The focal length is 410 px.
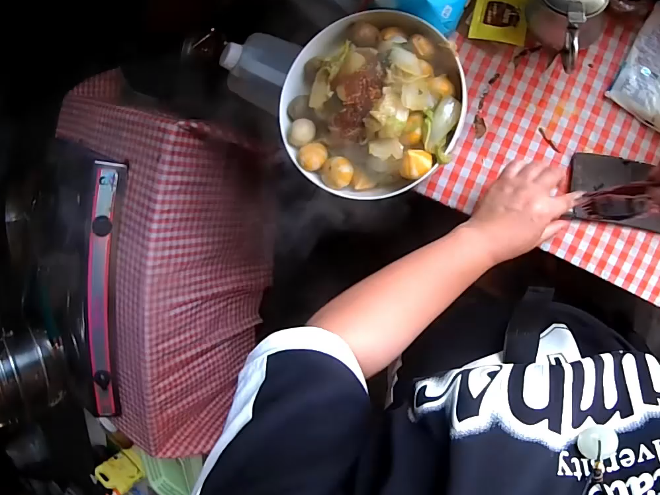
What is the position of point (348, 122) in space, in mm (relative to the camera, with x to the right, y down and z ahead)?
(16, -139, 443)

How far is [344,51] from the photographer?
0.45 meters

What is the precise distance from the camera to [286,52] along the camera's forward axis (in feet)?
2.08

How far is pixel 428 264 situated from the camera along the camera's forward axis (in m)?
0.38

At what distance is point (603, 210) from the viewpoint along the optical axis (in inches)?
10.75

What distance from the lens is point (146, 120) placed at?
2.770ft

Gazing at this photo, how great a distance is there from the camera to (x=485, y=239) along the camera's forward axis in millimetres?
383

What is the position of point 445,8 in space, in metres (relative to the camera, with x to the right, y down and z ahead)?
(0.114, -0.276, 0.397)

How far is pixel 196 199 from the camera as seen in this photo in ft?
3.12

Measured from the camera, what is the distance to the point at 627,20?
0.35 metres

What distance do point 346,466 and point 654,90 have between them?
50.1 cm

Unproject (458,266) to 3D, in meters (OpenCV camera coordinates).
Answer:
(0.125, 0.018, 0.382)

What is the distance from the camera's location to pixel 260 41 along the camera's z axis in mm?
635
